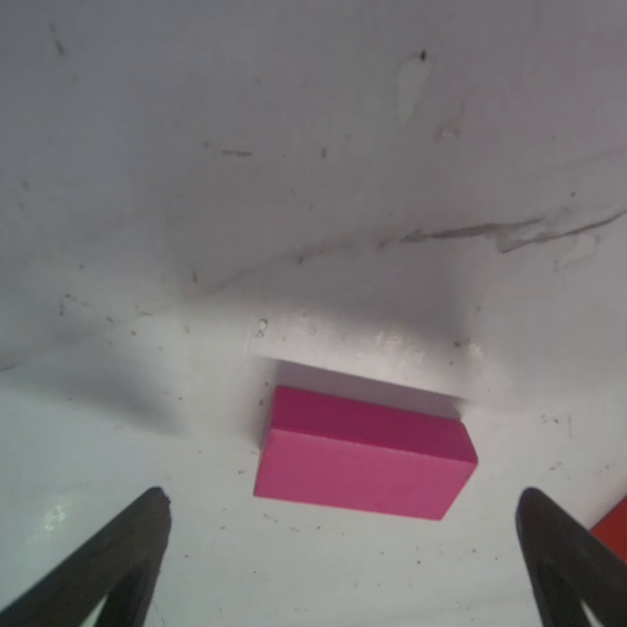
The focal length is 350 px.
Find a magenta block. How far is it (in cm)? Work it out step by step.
Location: (360, 462)
Opposite edges: (264, 439), (468, 480)
Size in the image = sqrt((468 - 264)^2 + (480 - 439)^2) = 208 px
Actual size ≈ 6.0 cm
Depth = focal length * actual size / size in the image = 350 * 6.0 / 208 = 10.1 cm
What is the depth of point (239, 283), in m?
0.09
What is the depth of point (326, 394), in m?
0.10
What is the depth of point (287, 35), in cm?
6.3
